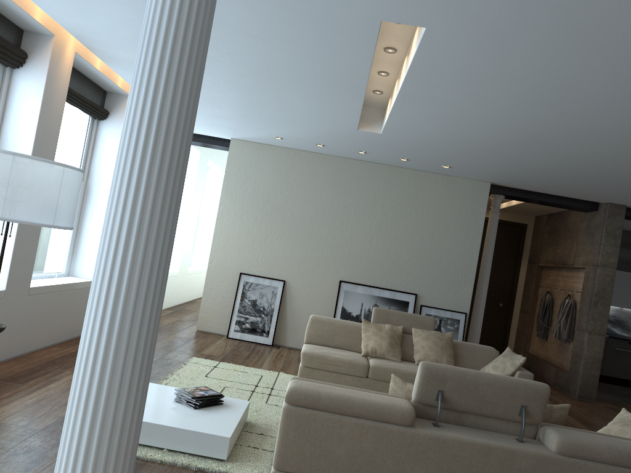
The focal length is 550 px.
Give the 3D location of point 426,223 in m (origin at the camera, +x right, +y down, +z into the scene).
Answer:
(1.69, -0.19, 8.29)

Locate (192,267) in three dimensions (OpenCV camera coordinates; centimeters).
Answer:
(-276, 70, 1229)

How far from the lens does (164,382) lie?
5195mm

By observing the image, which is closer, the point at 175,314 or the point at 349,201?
the point at 349,201

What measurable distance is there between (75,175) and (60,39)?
2.53 metres

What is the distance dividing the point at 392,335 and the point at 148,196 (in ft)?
18.3

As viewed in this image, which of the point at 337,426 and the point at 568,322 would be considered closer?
the point at 337,426

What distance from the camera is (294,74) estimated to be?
4.83m

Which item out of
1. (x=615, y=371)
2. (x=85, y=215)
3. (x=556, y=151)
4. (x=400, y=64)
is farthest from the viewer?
(x=615, y=371)

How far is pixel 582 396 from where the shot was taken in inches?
320

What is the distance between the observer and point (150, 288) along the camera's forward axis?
1.27m

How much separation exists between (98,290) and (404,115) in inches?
184

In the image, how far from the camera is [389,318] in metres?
6.77

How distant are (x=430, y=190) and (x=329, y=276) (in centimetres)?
201

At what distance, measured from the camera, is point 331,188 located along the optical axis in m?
8.34

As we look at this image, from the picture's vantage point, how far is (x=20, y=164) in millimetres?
2907

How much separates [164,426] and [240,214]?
5.02 metres

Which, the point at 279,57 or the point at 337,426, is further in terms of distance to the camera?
the point at 279,57

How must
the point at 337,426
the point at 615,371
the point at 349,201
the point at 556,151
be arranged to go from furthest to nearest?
the point at 615,371 > the point at 349,201 > the point at 556,151 > the point at 337,426

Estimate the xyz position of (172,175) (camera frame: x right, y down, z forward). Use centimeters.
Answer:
(-34, -14, 128)

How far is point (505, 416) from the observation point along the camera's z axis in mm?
3294

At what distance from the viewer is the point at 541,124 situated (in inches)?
197

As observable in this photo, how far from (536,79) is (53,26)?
4112 mm
